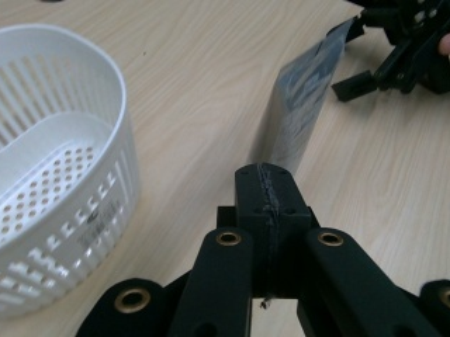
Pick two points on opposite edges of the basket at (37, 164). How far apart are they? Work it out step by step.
Physical span ≈ 17.0 cm
Edges: (36, 24), (36, 308)
Span in the image = 308 - 24 = 284 px
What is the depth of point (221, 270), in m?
0.061
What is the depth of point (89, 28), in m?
0.349
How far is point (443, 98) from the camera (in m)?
0.355
